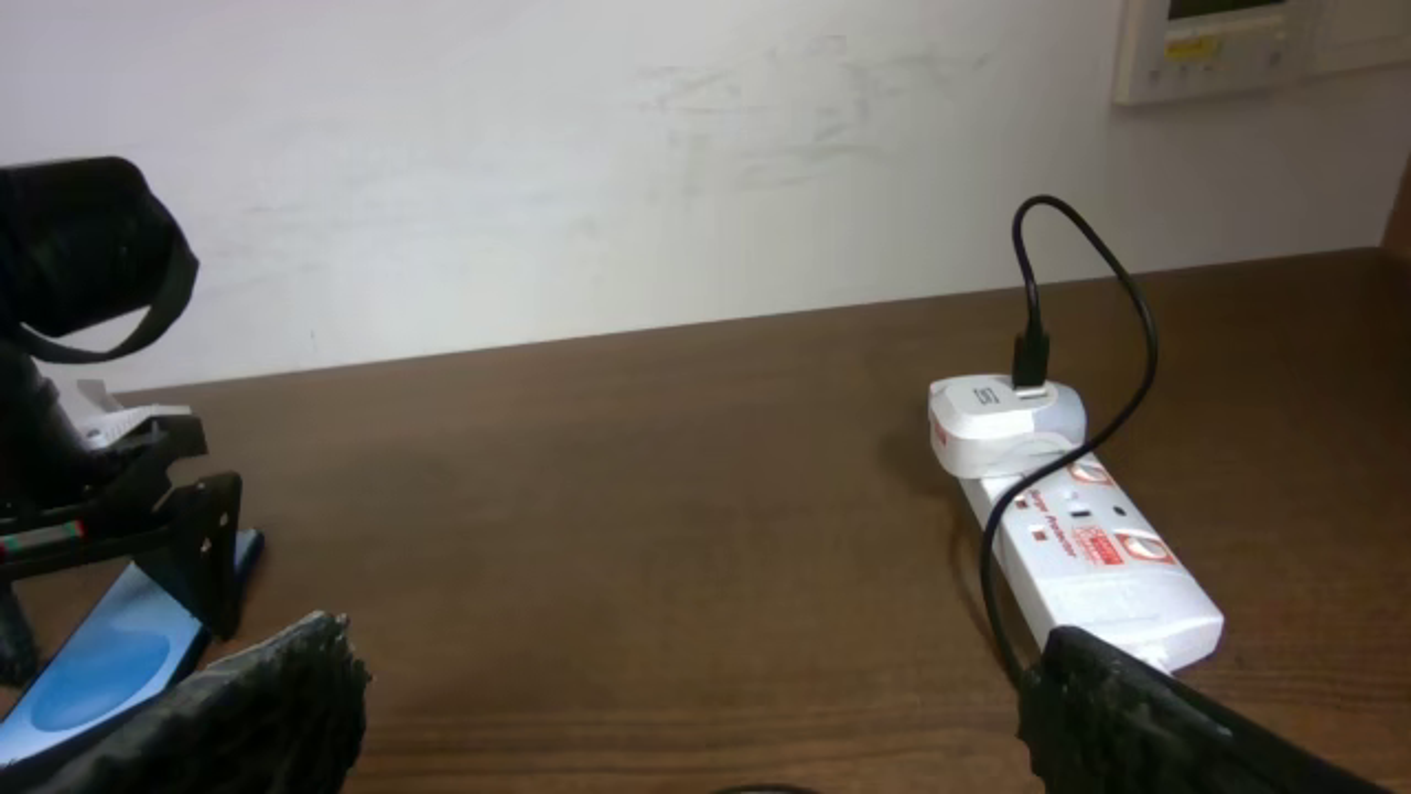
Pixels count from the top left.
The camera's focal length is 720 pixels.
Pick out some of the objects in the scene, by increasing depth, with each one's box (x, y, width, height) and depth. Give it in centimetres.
white wall-mounted controller: [928, 375, 296, 298]; 30.0 cm
white power strip: [961, 454, 263, 219]; 30.0 cm
white wall-mounted controller: [1113, 0, 205, 104]; 50.6 cm

